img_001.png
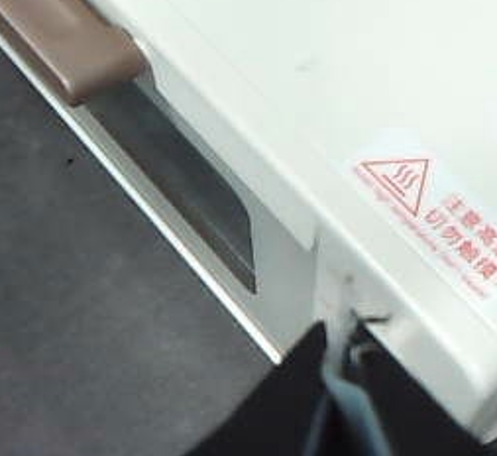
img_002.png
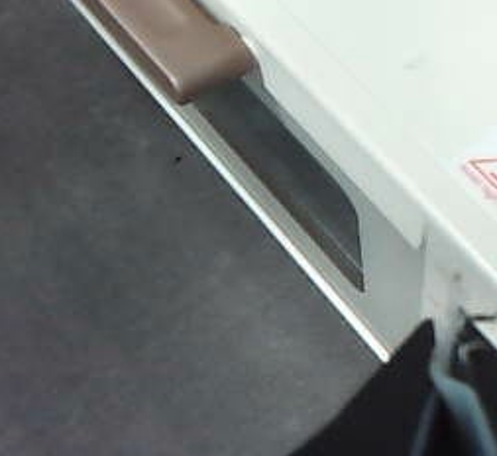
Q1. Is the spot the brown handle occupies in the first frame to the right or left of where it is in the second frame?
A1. left

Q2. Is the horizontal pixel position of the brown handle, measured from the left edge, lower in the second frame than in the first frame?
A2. no

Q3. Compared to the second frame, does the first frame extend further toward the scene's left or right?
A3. right

